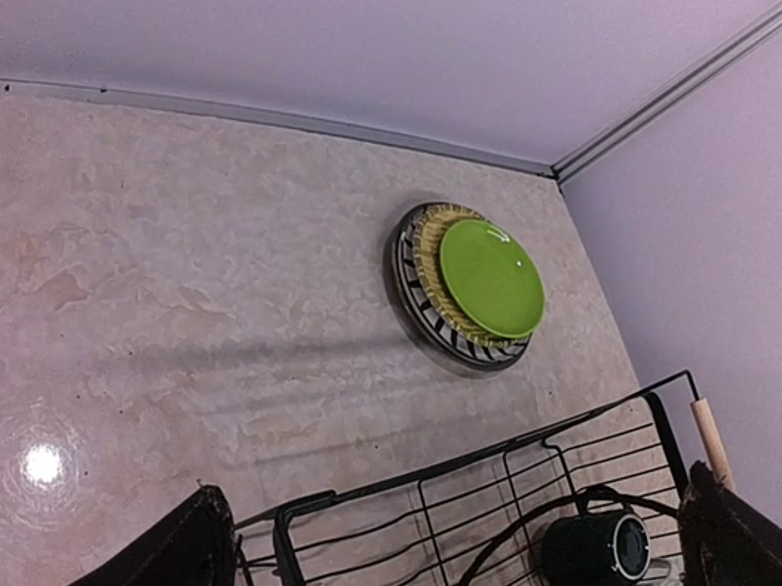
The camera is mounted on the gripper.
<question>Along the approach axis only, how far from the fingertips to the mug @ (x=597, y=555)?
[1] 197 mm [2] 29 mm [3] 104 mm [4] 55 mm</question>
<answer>1</answer>
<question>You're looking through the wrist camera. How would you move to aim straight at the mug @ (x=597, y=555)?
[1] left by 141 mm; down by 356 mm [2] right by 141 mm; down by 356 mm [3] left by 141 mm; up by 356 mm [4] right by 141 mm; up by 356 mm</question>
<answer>2</answer>
